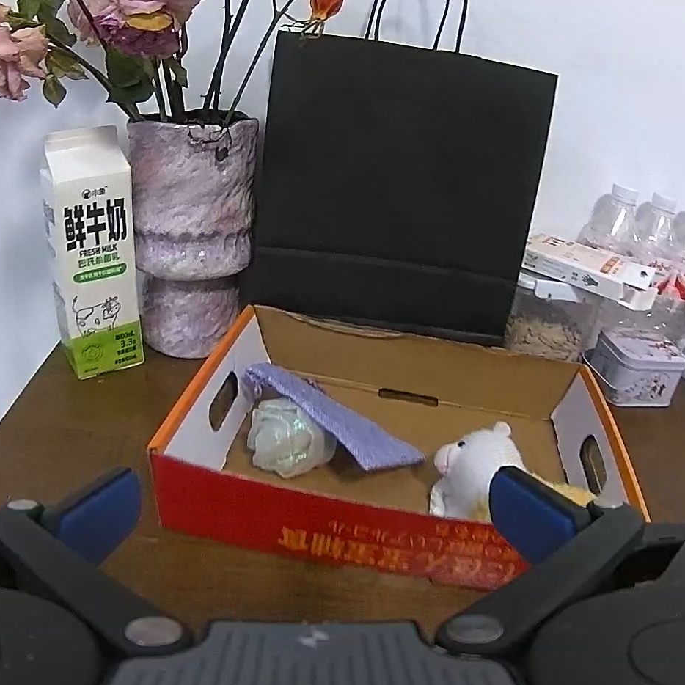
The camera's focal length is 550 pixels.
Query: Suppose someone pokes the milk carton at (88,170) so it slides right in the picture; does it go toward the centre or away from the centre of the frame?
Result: Toward the centre.
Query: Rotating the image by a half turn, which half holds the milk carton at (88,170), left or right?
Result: Right.
